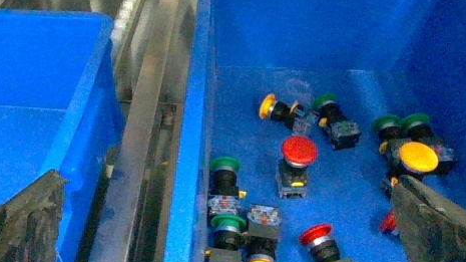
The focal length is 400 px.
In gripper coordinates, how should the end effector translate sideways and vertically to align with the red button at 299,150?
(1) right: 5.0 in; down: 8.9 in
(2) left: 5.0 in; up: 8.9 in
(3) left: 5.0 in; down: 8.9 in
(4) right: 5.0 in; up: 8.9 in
1
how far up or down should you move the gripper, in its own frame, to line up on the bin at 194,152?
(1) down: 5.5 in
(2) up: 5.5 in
1
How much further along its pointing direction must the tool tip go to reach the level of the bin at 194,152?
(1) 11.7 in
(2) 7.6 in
2
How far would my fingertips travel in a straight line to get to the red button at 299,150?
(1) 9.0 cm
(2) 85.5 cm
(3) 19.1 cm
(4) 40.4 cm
4
